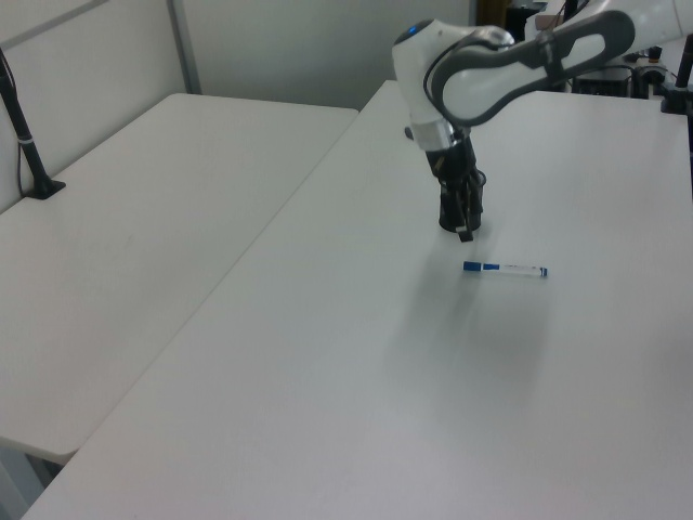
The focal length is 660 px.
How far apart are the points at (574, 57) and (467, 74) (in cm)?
13.4
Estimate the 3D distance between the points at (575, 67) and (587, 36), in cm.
4.0
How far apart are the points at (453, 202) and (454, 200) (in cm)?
0.3
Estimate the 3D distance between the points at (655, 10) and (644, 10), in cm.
1.3
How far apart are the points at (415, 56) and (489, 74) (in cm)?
14.5
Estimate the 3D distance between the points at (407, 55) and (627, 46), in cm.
30.1
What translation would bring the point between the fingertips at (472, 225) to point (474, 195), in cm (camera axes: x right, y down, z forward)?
0.7, -5.4, 1.4
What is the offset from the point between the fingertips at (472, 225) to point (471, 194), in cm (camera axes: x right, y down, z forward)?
0.1, -5.6, 1.6
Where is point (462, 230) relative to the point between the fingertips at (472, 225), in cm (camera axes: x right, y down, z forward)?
-2.7, 1.0, -5.5
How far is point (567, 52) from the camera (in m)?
0.83
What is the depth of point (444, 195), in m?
1.05
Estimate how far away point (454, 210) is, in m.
1.06
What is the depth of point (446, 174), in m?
1.06
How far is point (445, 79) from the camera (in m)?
0.89
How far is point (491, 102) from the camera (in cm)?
88.3
